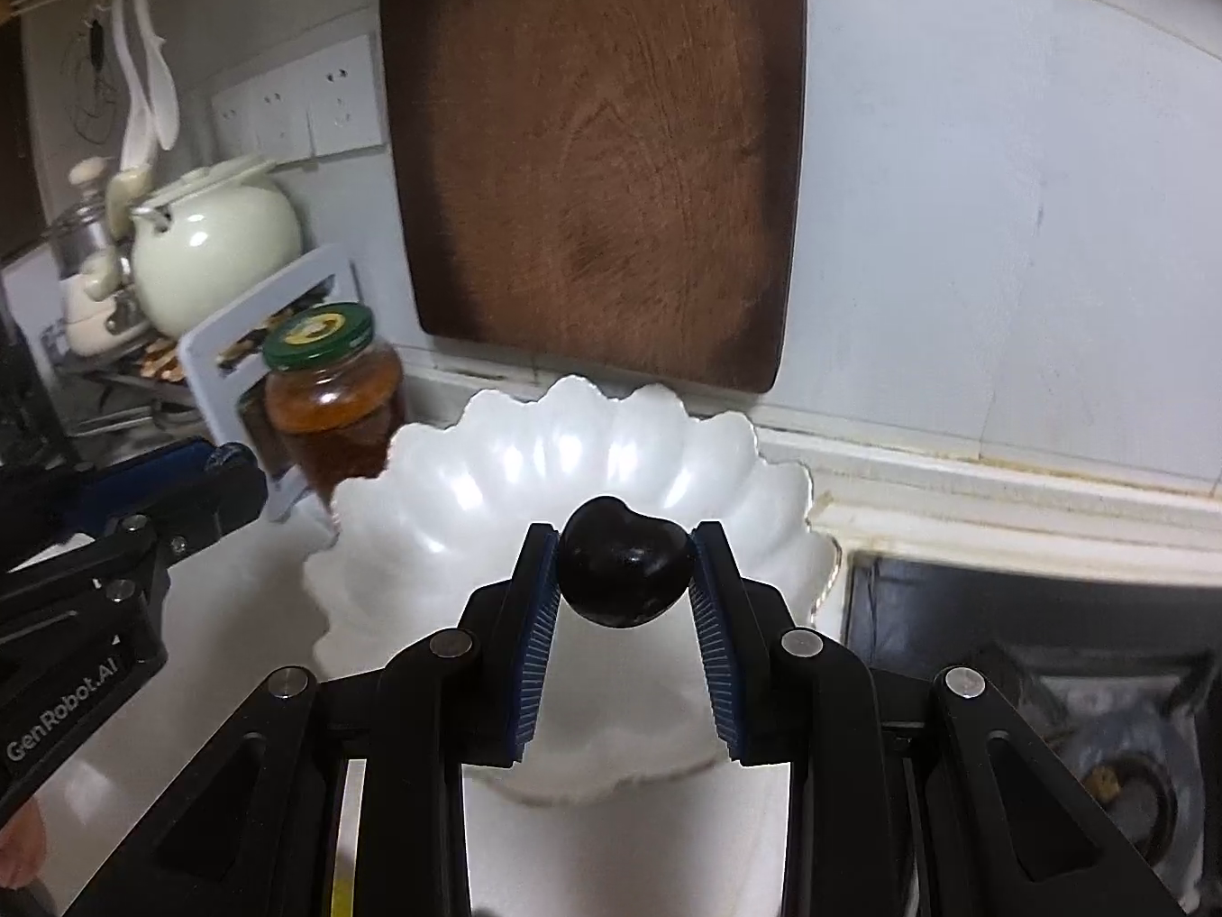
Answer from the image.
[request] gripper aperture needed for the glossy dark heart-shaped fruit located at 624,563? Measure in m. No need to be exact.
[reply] 0.03 metres
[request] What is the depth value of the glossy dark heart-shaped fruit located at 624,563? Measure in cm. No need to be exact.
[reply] Estimated at 11 centimetres.
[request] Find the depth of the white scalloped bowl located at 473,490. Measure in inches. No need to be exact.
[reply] 14 inches or so.
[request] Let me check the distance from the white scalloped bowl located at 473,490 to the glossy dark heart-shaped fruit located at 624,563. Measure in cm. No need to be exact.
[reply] Approximately 28 centimetres.
